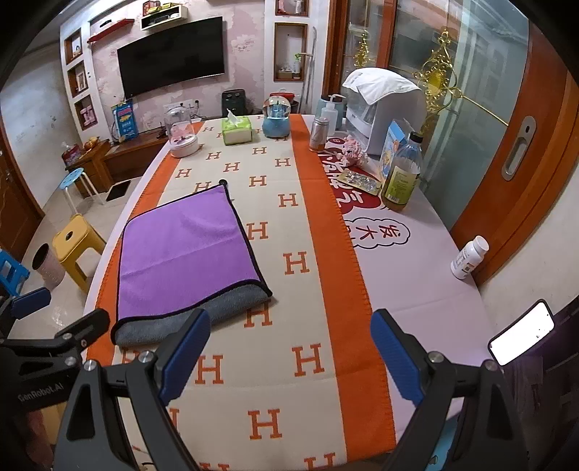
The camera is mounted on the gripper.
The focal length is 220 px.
1. The spot at x=158, y=239 nearer to the lens than the spot at x=147, y=330?
Nope
2. So is the spot at x=418, y=375 further from the camera than 30 millimetres, would you say?
Yep
3. Is it the spot at x=151, y=221 or the spot at x=123, y=117 that's farther from the camera? Answer in a sentence.
The spot at x=123, y=117, it's more distant.
4. Kindly provide the distance between the spot at x=366, y=288 and the spot at x=418, y=375. A rough figure will do. Tell me briefly.
318 millimetres
